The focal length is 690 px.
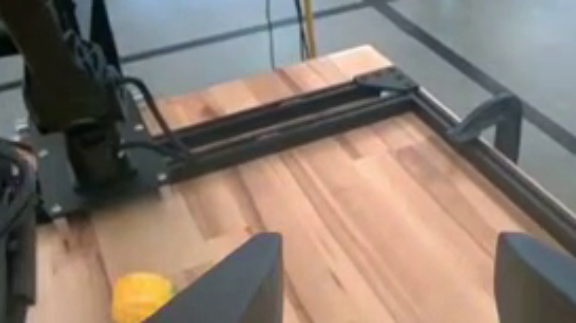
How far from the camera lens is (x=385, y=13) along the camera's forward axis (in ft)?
10.04

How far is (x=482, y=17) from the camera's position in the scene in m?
2.96

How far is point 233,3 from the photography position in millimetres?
3222

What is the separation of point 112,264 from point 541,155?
5.783 feet

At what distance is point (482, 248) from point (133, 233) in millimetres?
337

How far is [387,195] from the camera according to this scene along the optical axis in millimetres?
703

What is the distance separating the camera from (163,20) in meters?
3.13

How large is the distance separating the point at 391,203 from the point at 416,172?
60 mm

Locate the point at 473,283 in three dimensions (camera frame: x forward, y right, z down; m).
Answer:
(0.594, 0.164, 0.107)

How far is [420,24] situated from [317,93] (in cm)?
224.4

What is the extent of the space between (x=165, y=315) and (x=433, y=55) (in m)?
2.74

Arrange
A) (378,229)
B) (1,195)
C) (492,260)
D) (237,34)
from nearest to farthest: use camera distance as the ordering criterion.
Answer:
1. (1,195)
2. (492,260)
3. (378,229)
4. (237,34)

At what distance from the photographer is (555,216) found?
0.63 meters

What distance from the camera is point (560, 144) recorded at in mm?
2166

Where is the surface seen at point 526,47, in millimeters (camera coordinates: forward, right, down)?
(2699, 971, -462)

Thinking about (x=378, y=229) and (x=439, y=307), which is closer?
(x=439, y=307)

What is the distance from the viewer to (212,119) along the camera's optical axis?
83.4 cm

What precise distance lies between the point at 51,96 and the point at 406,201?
13.81 inches

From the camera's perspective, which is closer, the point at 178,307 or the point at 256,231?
the point at 178,307

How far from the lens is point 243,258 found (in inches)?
3.73

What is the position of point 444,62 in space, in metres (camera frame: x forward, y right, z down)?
(2.652, 0.620, -0.392)

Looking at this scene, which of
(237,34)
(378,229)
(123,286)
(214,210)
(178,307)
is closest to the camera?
(178,307)

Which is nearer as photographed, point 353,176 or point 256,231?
point 256,231
